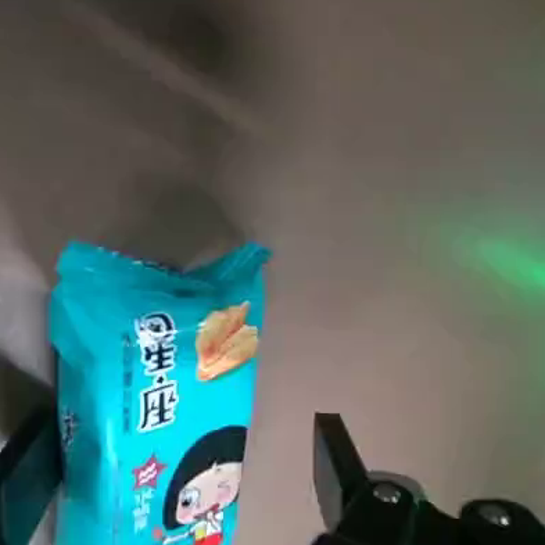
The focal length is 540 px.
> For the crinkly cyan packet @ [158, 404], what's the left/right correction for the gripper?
left: 0.6 centimetres
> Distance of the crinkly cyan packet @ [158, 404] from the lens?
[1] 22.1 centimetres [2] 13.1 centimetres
[2] 13.1 centimetres
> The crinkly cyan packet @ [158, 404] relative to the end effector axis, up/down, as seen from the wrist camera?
up: 1.7 centimetres
